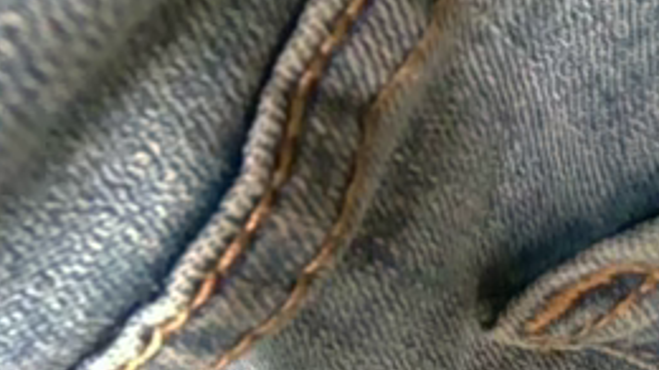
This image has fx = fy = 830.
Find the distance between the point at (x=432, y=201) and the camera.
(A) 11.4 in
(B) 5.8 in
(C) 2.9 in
C
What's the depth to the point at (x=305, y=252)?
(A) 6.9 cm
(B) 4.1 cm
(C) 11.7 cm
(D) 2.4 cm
A
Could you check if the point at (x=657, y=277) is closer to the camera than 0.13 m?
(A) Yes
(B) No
A
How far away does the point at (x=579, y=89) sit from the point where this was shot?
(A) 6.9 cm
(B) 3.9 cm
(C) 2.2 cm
A
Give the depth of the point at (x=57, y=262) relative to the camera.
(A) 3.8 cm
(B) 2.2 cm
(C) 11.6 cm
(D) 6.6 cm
D
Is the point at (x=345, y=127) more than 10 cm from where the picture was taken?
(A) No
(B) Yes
A
